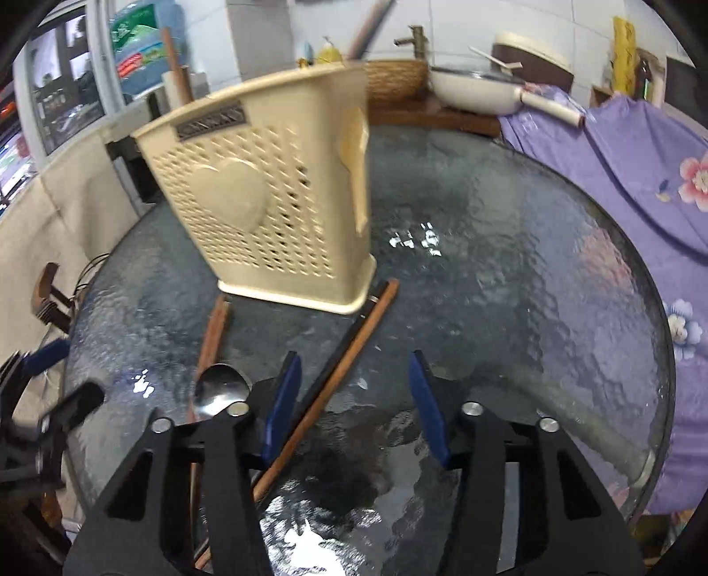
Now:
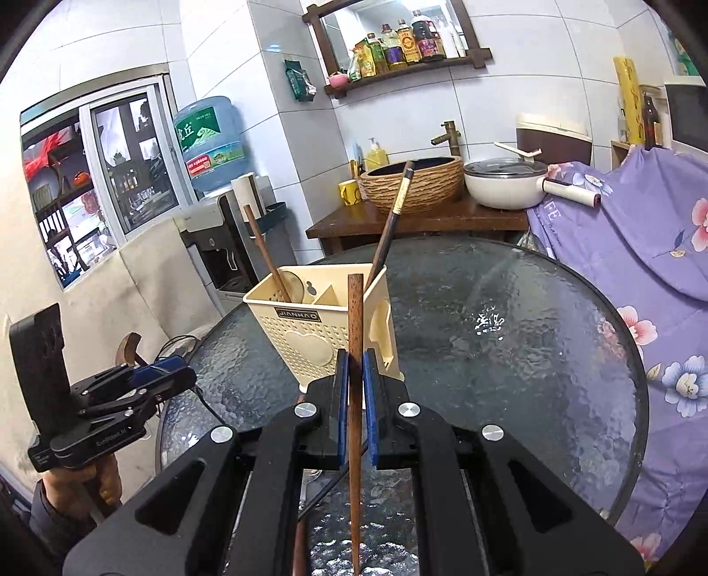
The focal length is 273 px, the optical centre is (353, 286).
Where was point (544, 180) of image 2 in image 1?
[523, 90]
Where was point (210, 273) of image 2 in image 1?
[137, 186]
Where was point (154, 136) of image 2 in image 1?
[87, 51]
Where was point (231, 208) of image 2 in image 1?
[159, 106]
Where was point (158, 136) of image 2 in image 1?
[91, 49]
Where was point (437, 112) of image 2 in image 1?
[404, 18]
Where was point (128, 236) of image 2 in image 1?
[50, 158]
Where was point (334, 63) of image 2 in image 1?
out of view
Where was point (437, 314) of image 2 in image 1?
[409, 190]
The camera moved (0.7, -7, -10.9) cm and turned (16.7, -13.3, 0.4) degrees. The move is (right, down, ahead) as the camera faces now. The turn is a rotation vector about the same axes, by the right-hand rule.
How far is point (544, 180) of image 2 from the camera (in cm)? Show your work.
Same point in image 1: (523, 90)
Lens distortion: too large to triangulate
Depth ≈ 58.3 cm
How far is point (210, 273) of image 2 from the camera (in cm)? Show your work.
Same point in image 1: (137, 186)
Lens distortion: too large to triangulate
Depth ≈ 116.7 cm
